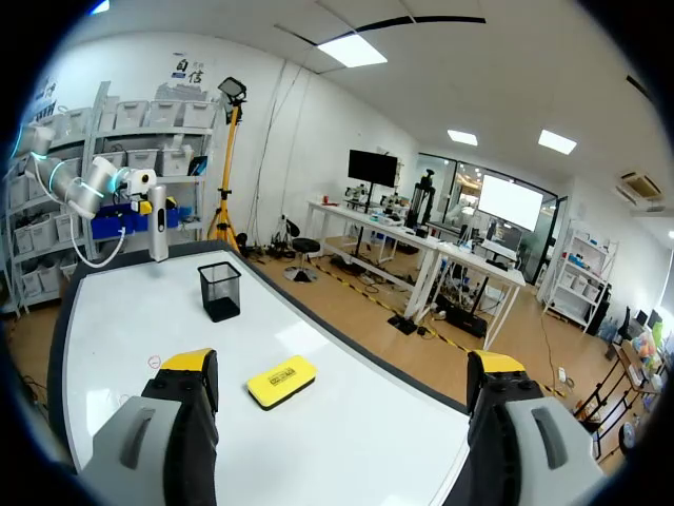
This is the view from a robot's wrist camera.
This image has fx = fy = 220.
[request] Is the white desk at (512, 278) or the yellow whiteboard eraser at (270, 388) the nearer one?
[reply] the yellow whiteboard eraser
